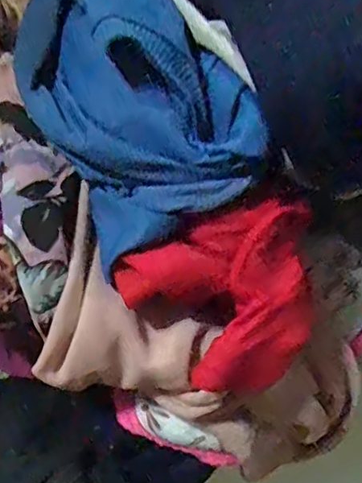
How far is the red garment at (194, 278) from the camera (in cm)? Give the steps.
Opposite edges: (114, 284), (308, 284)
Real size: about 9.4 cm
Size in the image = 308 - 114 = 194 px
Focal length: about 590 px
Depth = focal length * real size / size in the image = 590 * 9.4 / 194 = 28.6 cm
